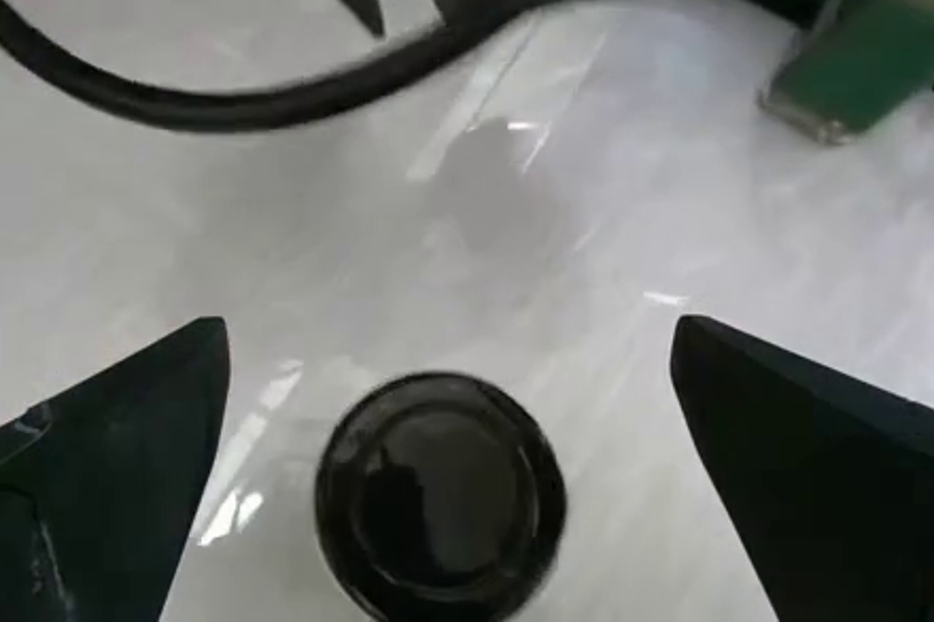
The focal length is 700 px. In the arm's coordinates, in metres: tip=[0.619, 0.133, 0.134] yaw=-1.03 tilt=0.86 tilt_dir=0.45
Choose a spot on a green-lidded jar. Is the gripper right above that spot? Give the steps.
Green-lidded jar: at (930, 5)
Where the gripper would land: (392, 489)
Gap right in the image ≈ 0.169 m
Gap up in the image ≈ 0.142 m
Image right, in the arm's axes = (cos(yaw), sin(yaw)) = (cos(-1.03), sin(-1.03)) = (0.515, -0.857)
Image up, in the arm's axes = (-sin(yaw), cos(yaw)) = (0.857, 0.515)
Move = gap right × image right + gap up × image up = 0.169 × (0.515, -0.857) + 0.142 × (0.857, 0.515) = (0.209, -0.072) m
Target = tip + move = (0.619, 0.133) + (0.209, -0.072) = (0.828, 0.061) m
Length of the move = √(0.209² + (-0.072)²) = 0.221 m
Lined up (within 0.02 m)? 0.221 ≥ 0.02, so no
